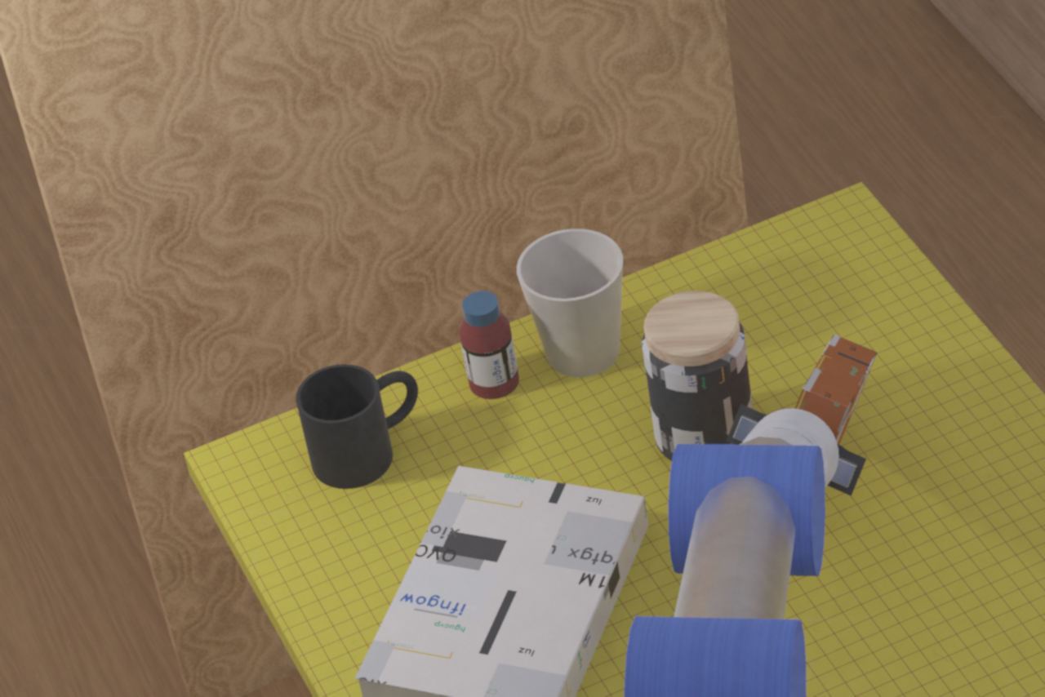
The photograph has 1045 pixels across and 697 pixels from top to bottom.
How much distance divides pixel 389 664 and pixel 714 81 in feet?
2.847

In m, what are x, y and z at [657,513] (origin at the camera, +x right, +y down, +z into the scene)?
(0.109, 0.133, 2.789)

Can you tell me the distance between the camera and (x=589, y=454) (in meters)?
2.848

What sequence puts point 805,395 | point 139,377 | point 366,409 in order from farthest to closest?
point 139,377
point 366,409
point 805,395

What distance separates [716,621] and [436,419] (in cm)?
79.6

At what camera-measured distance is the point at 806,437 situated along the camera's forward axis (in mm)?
2567

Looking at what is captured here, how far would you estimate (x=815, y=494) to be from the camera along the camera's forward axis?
8.024 feet

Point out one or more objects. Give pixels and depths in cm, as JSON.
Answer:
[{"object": "mug", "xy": [350, 423], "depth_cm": 280.4}, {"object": "bottle", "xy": [487, 347], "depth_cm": 286.8}]

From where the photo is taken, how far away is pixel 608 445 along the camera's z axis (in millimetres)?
2853

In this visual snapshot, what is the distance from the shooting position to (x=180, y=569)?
3.405 m

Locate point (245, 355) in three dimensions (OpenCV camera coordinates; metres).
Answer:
(-0.262, 0.007, 3.271)

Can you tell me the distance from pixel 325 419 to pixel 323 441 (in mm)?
63

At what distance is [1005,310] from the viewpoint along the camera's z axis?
12.548ft

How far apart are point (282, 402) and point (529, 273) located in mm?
505

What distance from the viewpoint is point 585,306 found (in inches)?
112.04

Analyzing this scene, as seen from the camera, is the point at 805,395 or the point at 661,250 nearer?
the point at 805,395

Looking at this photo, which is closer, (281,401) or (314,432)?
(314,432)

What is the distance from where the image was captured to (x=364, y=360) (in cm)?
333.9
